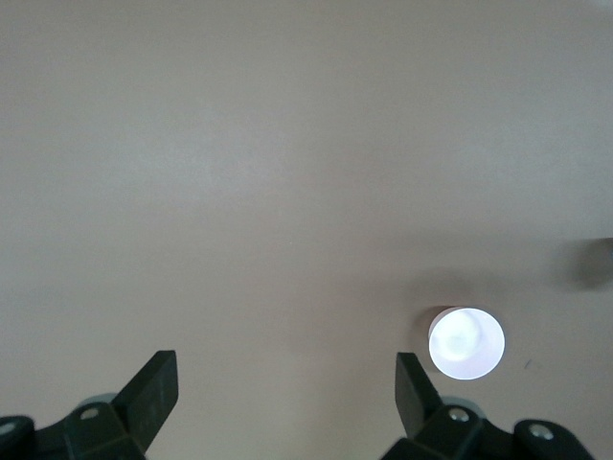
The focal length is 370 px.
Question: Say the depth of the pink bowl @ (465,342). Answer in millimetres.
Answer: 609 mm, roughly.

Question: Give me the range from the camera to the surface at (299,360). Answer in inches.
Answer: About 25.1 in from the camera.

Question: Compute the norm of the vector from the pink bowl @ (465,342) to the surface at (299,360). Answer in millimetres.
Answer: 280 mm

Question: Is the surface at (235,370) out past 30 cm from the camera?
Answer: Yes.

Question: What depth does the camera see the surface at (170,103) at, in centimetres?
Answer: Around 59.8 cm.

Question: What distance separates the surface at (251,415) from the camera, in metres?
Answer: Around 0.652 m.

